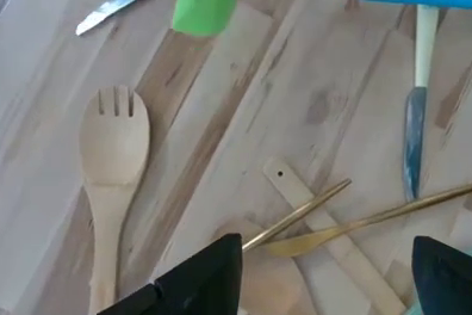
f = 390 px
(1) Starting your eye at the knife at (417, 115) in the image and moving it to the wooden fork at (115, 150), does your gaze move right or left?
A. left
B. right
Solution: A. left
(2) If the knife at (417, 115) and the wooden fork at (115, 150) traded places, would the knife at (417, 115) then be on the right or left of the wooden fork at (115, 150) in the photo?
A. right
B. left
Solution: B. left
